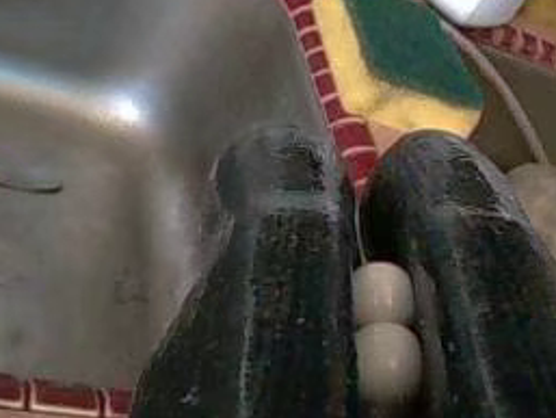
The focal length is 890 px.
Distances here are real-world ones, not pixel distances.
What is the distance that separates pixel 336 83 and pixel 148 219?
157 mm

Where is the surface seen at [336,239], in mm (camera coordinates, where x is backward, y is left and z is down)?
(-75, -5, 2)

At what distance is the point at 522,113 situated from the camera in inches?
24.00

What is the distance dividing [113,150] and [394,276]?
18.96 inches

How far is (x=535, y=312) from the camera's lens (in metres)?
0.067

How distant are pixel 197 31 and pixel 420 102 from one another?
0.523ft

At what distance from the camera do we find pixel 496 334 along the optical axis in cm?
6.5

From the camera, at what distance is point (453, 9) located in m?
0.554

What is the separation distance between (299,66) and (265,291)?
39.4 centimetres

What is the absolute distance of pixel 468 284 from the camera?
70 mm

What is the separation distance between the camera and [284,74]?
462mm

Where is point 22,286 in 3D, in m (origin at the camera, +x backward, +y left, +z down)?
(-0.462, 0.132, 0.039)

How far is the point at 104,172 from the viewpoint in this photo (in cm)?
53.7

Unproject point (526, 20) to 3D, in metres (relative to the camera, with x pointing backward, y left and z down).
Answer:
(-0.634, -0.186, -0.140)

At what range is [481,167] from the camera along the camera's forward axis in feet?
0.301

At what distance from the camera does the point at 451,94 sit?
423 mm
